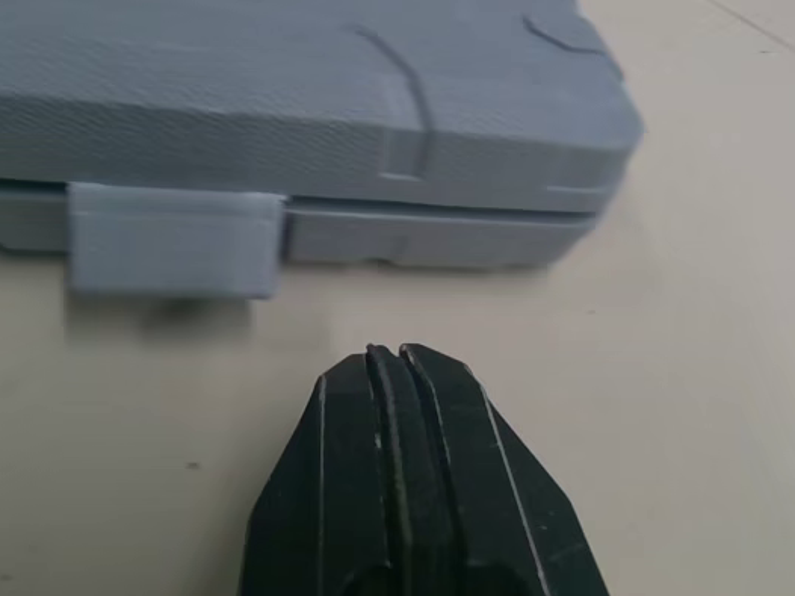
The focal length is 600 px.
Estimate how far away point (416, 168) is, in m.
0.11
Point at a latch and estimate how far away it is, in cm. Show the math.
Position in the image: (171, 241)
Opposite edges: (68, 237), (280, 250)
Size in the image = √((280 - 68)² + (250 - 237)²) = 212 px
True size ≈ 3.7 cm
Depth = focal length × true size / size in the image = 600 × 3.7 / 212 = 10.5 cm
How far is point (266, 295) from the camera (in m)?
0.11
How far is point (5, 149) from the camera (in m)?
0.10
